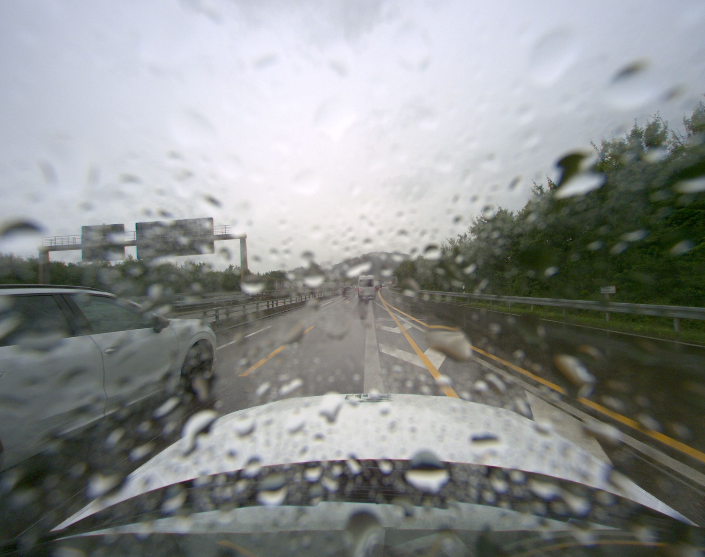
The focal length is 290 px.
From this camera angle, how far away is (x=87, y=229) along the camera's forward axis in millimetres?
35271

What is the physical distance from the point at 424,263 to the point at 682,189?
37108mm

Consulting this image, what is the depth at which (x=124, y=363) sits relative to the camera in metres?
3.06

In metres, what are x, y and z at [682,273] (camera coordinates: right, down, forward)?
(12.51, -0.18, 10.29)

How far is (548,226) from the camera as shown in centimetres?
1542

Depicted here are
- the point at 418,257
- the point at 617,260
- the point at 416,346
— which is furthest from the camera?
the point at 418,257

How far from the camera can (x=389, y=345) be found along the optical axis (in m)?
7.21

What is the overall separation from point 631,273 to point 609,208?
3.19m

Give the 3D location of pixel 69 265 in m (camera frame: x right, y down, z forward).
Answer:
(-42.52, -1.92, 45.36)

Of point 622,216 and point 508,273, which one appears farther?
point 508,273

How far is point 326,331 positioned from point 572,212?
14158 millimetres

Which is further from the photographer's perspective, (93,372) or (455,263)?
(455,263)

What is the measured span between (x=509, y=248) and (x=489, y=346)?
57.8ft

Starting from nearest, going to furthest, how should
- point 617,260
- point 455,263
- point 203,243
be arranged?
1. point 617,260
2. point 455,263
3. point 203,243

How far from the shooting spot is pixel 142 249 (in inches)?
1381

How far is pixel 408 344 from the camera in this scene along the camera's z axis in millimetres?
7235

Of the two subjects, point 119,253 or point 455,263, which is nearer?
point 455,263

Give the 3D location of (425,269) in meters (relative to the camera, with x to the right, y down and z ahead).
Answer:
(13.50, -1.57, 51.32)

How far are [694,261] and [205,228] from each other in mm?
38755

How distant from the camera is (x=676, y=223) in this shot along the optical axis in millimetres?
11485

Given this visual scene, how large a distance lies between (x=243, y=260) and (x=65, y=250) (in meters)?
20.4

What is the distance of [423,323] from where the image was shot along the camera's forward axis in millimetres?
10913

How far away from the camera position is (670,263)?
1034 cm
